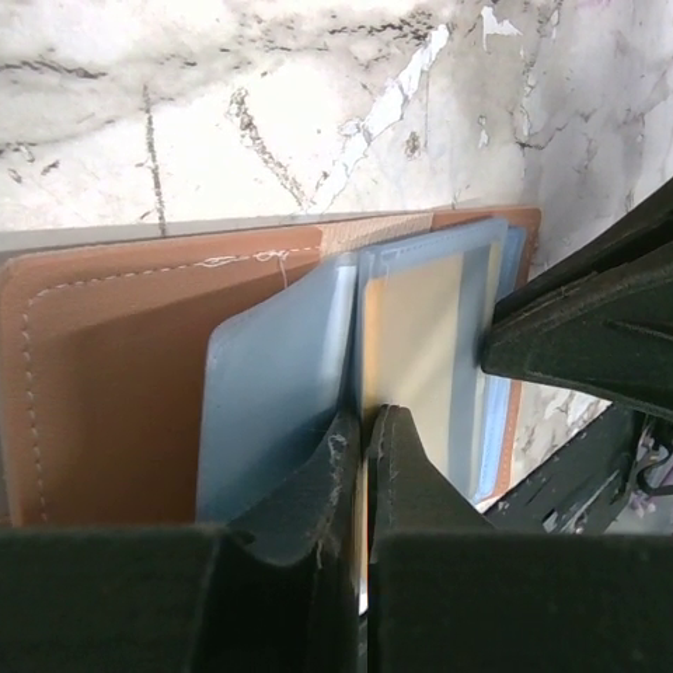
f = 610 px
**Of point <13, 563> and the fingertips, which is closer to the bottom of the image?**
Point <13, 563> is closer to the bottom edge than the fingertips.

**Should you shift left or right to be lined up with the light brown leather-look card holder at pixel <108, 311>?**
Going by the photo, left.

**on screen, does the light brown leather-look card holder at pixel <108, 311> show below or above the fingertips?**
In the image, the light brown leather-look card holder at pixel <108, 311> is above the fingertips.

